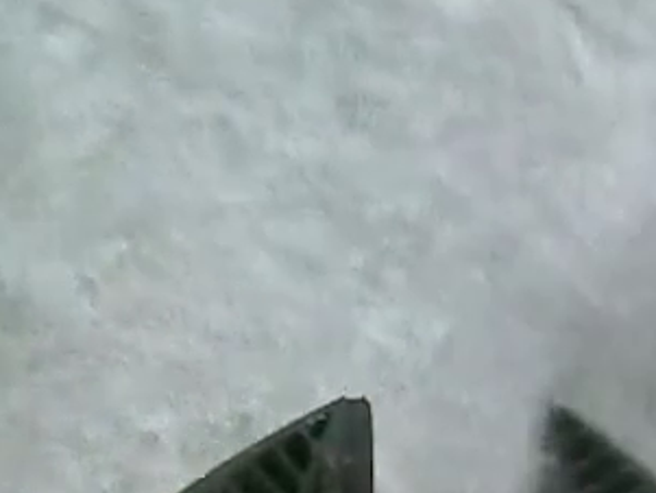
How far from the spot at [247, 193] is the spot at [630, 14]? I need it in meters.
0.095
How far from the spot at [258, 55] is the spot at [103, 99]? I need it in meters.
0.034
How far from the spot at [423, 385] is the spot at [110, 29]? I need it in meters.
0.103
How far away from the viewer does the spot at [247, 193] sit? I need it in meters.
0.218
